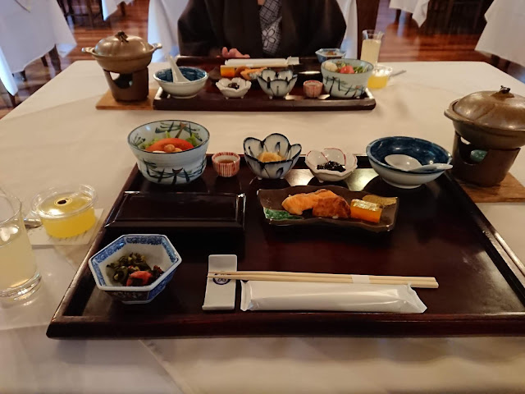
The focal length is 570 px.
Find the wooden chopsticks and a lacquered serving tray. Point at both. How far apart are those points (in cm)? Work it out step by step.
Wooden chopsticks: pixel (324, 277), depth ≈ 63.8 cm
Lacquered serving tray: pixel (258, 94), depth ≈ 117.9 cm
Gap across the image ≈ 31.1 cm
Depth gap = 117.9 − 63.8 = 54.1 cm
Straight-line distance = √(gap across the image² + depth gap²) = √(31.1² + 54.1²) = 62.4 cm
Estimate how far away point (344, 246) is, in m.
0.703
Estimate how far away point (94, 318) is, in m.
0.594
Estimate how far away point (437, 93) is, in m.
1.224
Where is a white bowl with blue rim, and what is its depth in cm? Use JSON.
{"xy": [152, 257], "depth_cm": 65.5}
